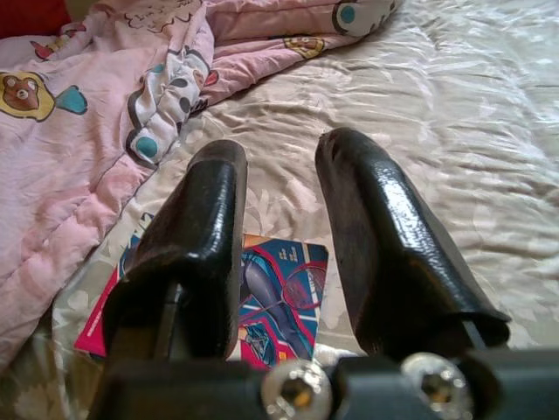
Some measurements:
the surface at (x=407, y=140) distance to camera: 47.9 centimeters
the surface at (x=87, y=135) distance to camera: 42.7 centimeters
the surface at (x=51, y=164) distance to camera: 39.7 centimeters
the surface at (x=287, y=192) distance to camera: 42.1 centimeters
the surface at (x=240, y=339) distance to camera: 29.9 centimeters
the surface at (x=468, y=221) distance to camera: 39.1 centimeters
